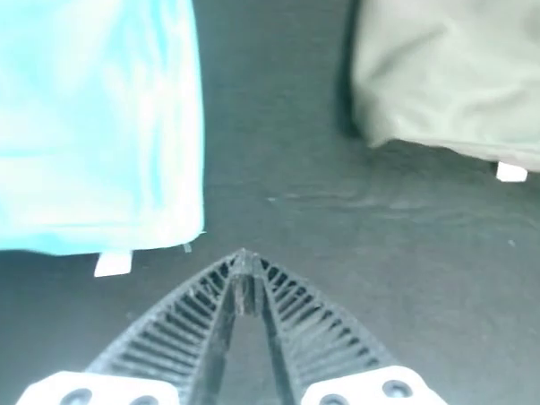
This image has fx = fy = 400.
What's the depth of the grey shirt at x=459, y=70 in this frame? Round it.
roughly 25 centimetres

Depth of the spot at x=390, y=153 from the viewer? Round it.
roughly 25 centimetres

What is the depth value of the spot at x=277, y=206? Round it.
roughly 24 centimetres

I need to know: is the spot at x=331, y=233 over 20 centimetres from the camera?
yes

